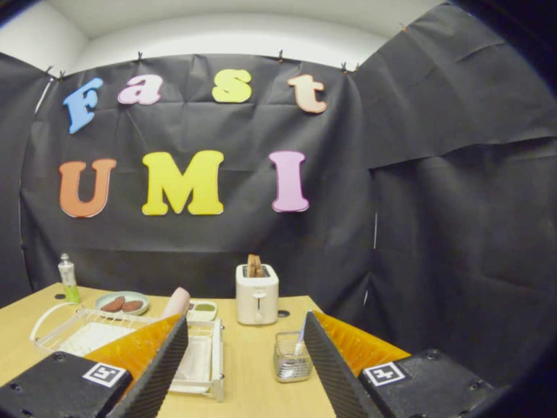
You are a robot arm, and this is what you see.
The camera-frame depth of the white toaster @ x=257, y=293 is 61.0 centimeters.
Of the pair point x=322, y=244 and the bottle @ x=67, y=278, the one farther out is point x=322, y=244.
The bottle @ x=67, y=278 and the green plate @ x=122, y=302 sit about 22.7 centimeters from each other.
